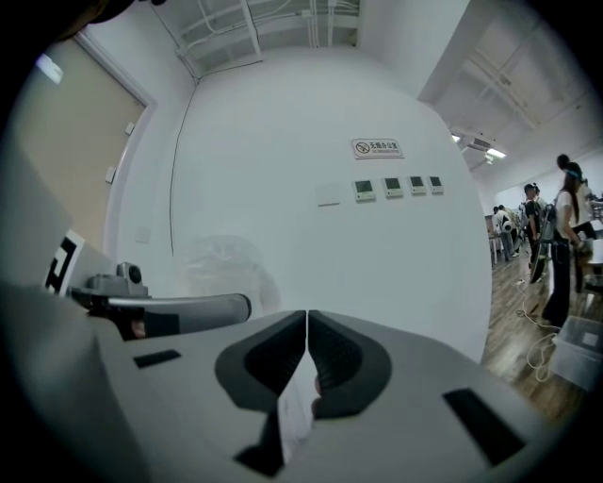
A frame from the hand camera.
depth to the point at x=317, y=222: 535 mm
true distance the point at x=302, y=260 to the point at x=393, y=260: 354 mm
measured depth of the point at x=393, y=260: 503 mm
